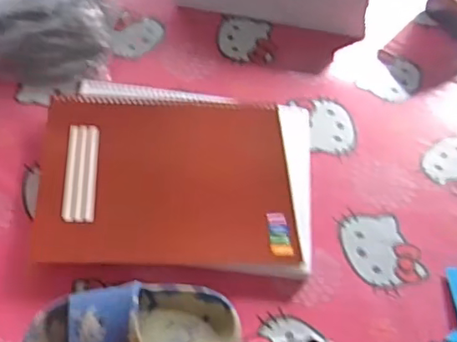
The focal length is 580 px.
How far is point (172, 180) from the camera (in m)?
0.579
